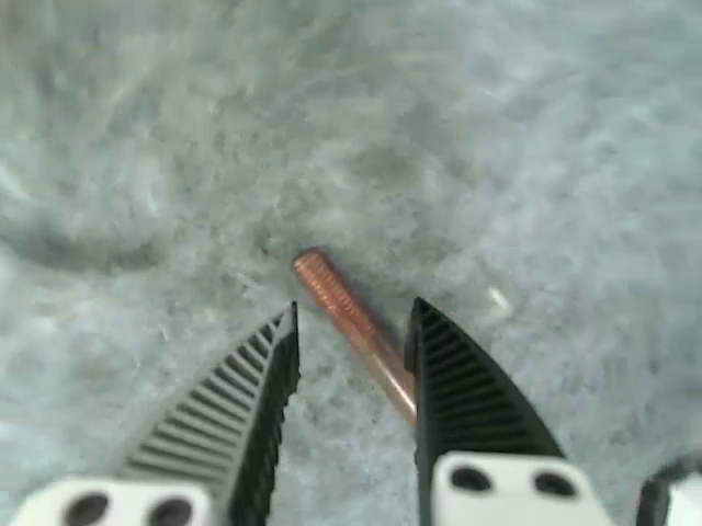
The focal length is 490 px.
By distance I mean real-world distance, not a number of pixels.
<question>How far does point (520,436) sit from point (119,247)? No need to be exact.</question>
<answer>4 in</answer>
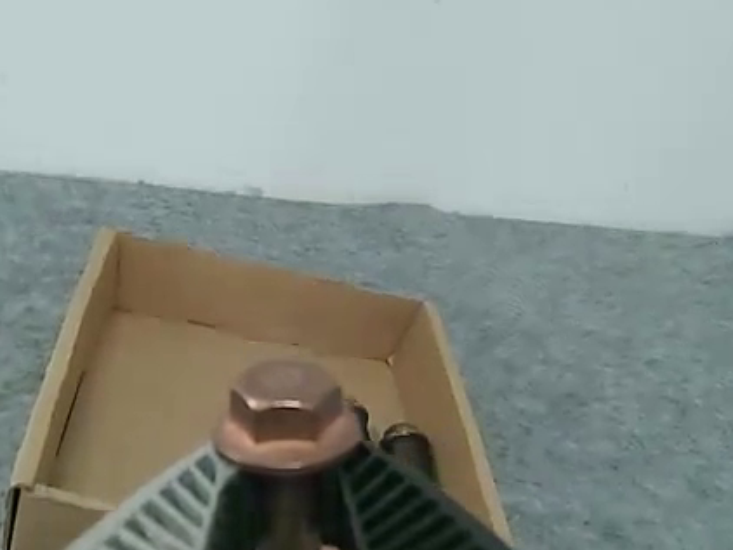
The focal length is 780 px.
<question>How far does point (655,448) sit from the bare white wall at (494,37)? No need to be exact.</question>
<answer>11 in</answer>
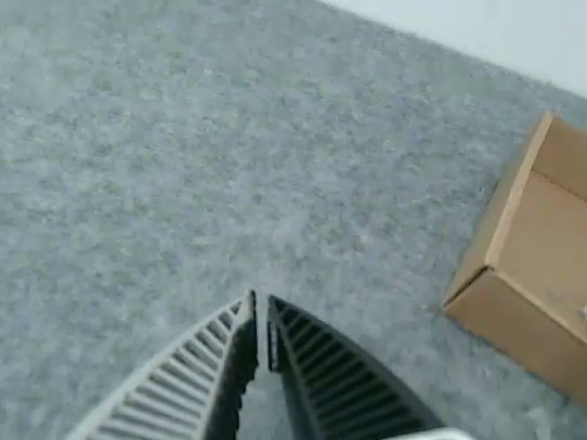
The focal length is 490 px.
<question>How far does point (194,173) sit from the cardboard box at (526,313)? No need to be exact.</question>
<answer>7 in</answer>
